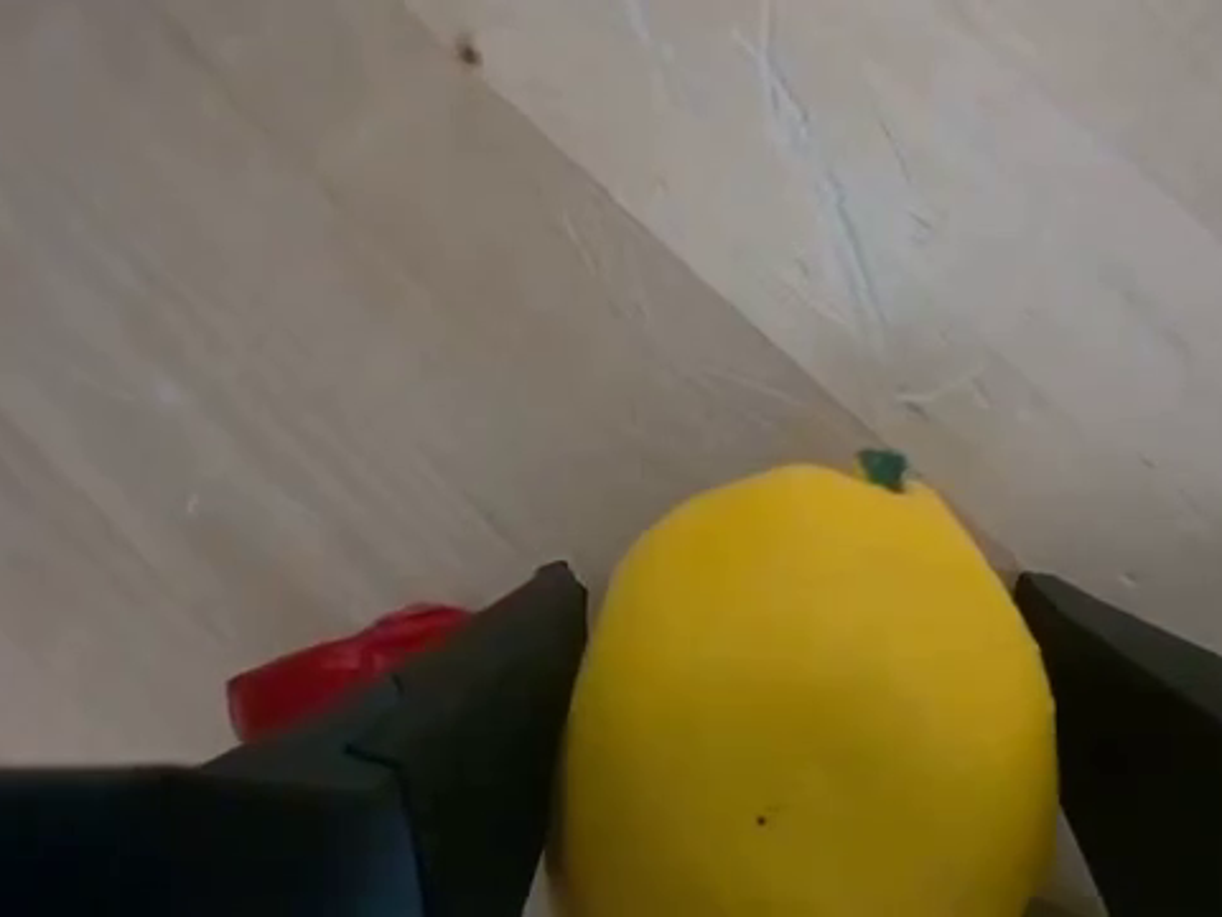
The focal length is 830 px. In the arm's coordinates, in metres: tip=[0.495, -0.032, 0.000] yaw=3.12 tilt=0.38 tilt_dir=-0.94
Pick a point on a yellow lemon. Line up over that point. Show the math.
Yellow lemon: pixel (803, 689)
Going straight down, the gripper lands at: (817, 602)
Error right in the image ≈ 0.004 m
Error up in the image ≈ 0.000 m
Image right, in the arm's axes = (cos(yaw), sin(yaw)) = (cos(3.12), sin(3.12)) = (-1.000, 0.022)
Image up, in the arm's axes = (-sin(yaw), cos(yaw)) = (-0.022, -1.000)
Move = error right × image right + error up × image up = 0.004 × (-1.000, 0.022) + 0.000 × (-0.022, -1.000) = (-0.004, 0.000) m
Target = tip + move = (0.495, -0.032) + (-0.004, 0.000) = (0.491, -0.032) m
Length of the move = √((-0.004)² + 0.000²) = 0.004 m
Lined up to begin with (within 0.02 m)? 0.004 < 0.02, so yes
